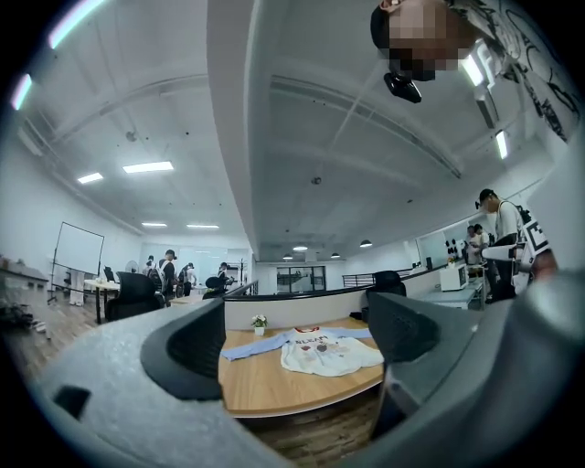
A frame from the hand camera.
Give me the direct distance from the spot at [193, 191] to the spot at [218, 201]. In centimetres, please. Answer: approximately 94 centimeters
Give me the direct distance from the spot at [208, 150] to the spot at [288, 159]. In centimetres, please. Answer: approximately 184 centimeters
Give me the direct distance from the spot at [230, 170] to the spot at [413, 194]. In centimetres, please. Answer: approximately 571 centimeters
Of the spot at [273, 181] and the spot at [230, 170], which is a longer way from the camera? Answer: the spot at [273, 181]
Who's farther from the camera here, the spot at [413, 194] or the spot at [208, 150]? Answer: the spot at [413, 194]
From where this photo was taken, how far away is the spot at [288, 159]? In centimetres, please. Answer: approximately 294 centimeters
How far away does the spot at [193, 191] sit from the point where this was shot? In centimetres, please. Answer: approximately 375 centimeters
